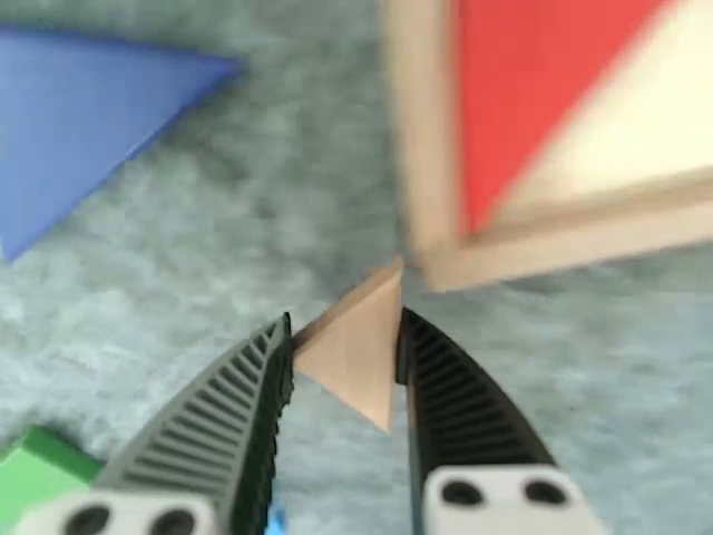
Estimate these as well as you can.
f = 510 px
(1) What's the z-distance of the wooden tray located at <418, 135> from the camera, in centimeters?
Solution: 9.4
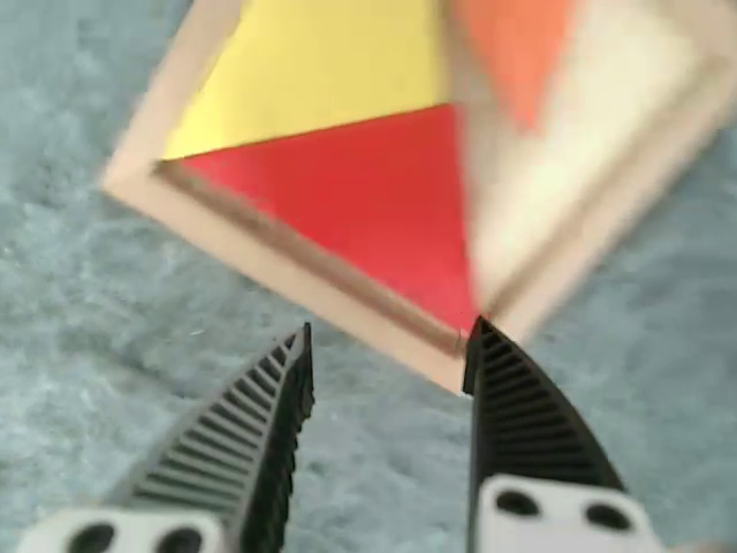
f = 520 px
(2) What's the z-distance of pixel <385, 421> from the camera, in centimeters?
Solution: 16.8
